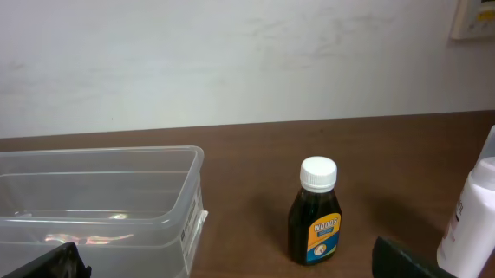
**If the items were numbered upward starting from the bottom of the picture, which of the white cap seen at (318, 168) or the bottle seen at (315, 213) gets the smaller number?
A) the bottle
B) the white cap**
A

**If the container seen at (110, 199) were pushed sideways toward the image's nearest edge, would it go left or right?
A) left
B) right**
A

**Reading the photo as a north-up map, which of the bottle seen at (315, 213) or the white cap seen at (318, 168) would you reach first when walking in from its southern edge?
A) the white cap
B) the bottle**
B

